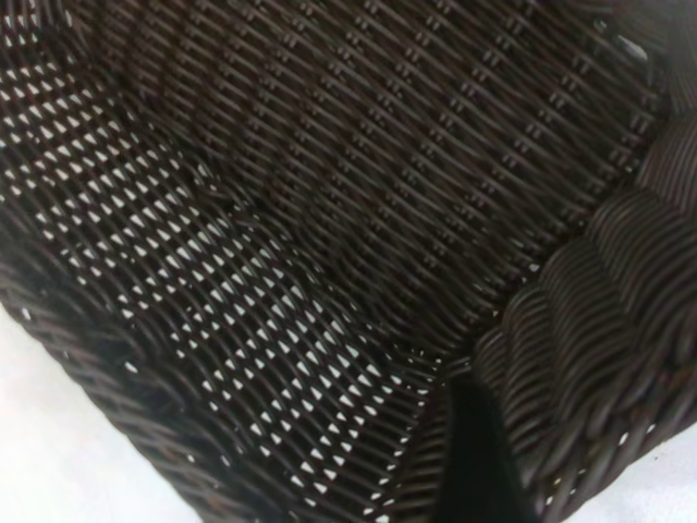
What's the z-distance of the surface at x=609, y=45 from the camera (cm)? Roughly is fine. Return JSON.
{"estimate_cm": 21}
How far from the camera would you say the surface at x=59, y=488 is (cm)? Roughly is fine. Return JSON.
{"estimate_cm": 42}
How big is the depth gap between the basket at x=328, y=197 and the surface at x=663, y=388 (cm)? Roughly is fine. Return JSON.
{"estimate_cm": 13}
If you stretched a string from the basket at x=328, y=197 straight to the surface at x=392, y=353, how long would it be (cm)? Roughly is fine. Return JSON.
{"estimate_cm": 7}
